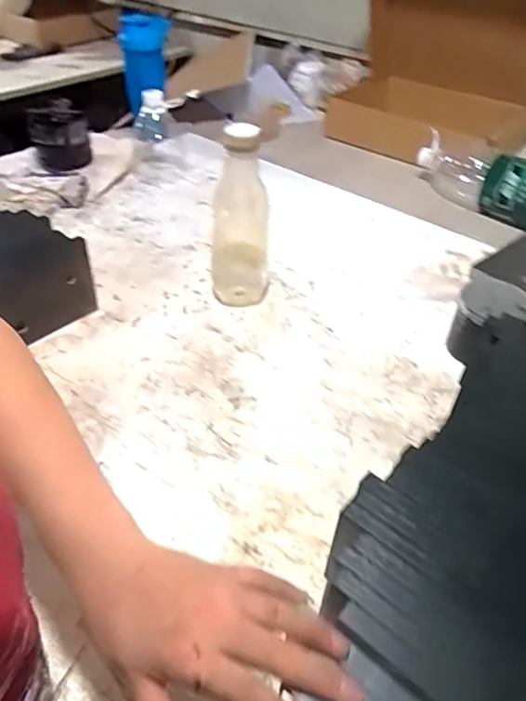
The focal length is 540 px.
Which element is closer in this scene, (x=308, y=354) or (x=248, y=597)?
(x=248, y=597)

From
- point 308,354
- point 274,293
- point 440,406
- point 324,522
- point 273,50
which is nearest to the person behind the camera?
point 324,522

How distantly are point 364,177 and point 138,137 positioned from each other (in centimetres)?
49.2

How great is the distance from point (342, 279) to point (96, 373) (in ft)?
1.25

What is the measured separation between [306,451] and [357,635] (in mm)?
233

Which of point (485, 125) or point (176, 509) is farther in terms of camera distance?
point (485, 125)

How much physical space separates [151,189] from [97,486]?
768 millimetres

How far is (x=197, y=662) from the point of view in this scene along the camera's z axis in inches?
11.44

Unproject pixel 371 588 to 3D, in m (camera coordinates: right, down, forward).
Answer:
(0.070, 0.154, 0.350)

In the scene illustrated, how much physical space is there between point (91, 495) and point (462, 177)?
90.9 centimetres

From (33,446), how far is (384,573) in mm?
246

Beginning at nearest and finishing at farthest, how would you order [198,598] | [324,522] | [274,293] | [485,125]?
[198,598]
[324,522]
[274,293]
[485,125]

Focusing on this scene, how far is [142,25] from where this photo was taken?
3.597ft

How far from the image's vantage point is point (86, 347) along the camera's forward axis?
2.156ft

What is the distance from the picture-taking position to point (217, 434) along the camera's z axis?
1.846 ft

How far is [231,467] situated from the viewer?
534 millimetres

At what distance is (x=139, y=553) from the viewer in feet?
1.09

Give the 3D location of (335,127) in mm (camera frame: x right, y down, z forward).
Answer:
(165, -510, 1239)

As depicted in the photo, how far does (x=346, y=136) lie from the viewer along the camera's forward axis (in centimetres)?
122.1

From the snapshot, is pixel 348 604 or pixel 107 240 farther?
pixel 107 240

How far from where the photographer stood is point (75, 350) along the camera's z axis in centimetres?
65.1

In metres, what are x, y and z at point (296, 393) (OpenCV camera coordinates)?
(0.038, 0.049, 0.613)

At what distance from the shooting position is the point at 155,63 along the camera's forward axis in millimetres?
1098
